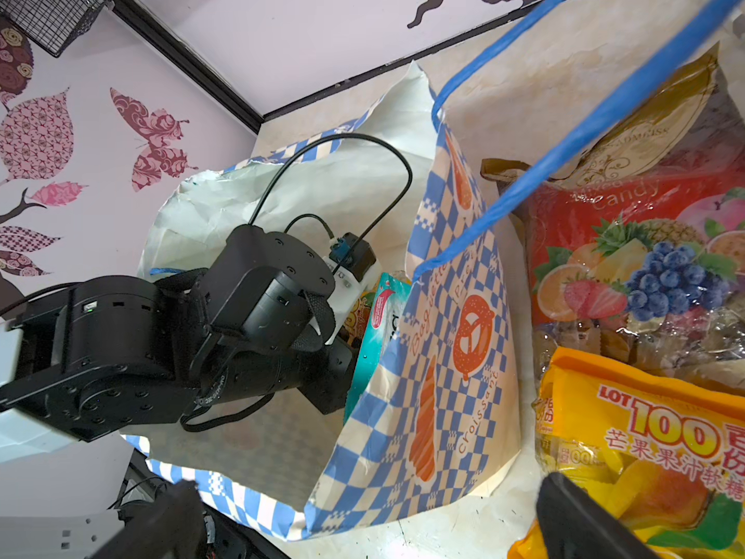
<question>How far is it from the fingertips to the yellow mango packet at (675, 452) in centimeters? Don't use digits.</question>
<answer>twenty centimetres</answer>
